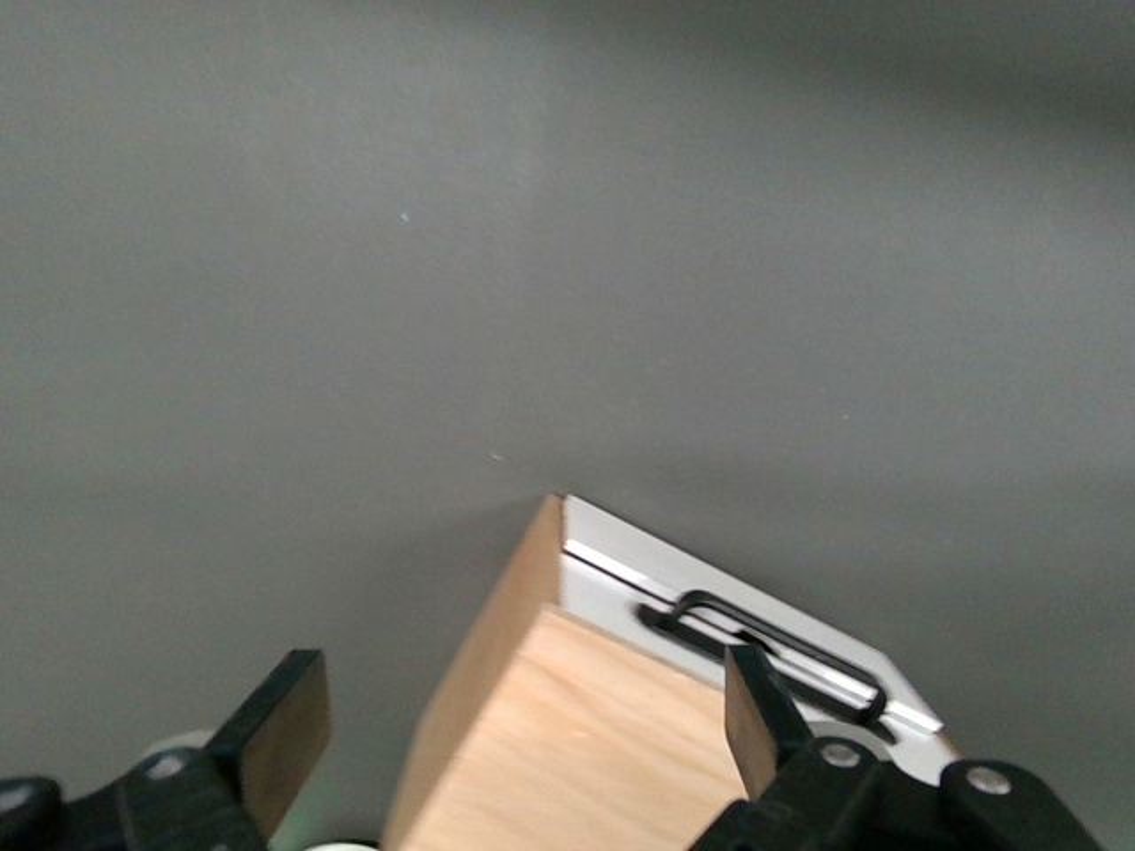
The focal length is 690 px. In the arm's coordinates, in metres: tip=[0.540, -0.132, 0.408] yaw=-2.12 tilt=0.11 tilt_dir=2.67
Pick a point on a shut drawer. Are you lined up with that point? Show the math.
Shut drawer: pixel (745, 614)
Where the gripper would land: (555, 409)
Error right in the picture ~ 0.123 m
Error up in the picture ~ -0.115 m
Picture right, in the arm's axes = (cos(yaw), sin(yaw)) = (cos(-2.12), sin(-2.12)) = (-0.522, -0.853)
Picture up, in the arm's axes = (-sin(yaw), cos(yaw)) = (0.853, -0.522)
Move = error right * picture right + error up * picture up = 0.123 * (-0.522, -0.853) + (-0.115) * (0.853, -0.522) = (-0.162, -0.045) m
Goal = tip + move = (0.540, -0.132) + (-0.162, -0.045) = (0.378, -0.177) m
Length of the move = sqrt((-0.162)**2 + (-0.045)**2) = 0.168 m
Lined up (within 0.02 m)? 0.168 >= 0.02, so no
